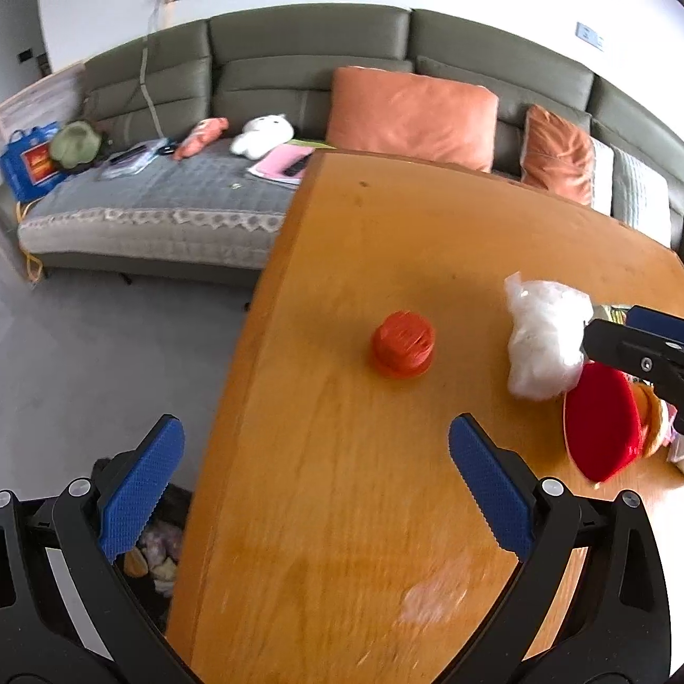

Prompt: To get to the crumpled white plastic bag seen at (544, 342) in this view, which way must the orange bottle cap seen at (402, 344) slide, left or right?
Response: right

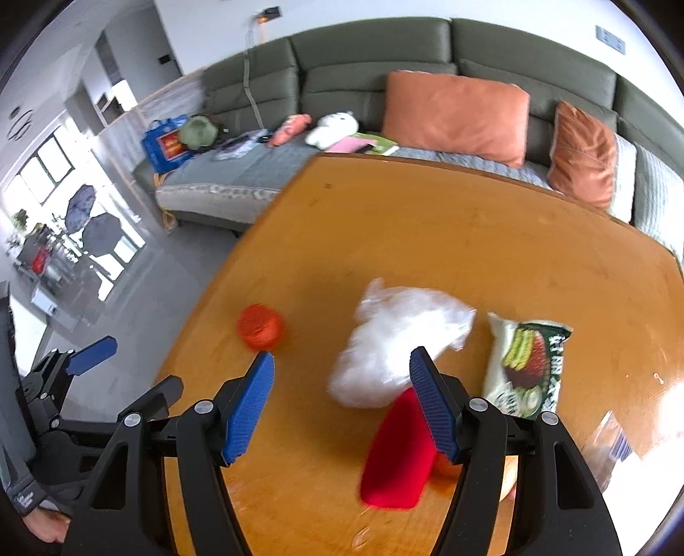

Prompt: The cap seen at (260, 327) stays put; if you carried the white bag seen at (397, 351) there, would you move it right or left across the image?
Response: left

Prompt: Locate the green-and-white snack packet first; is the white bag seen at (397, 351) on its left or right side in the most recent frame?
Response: left

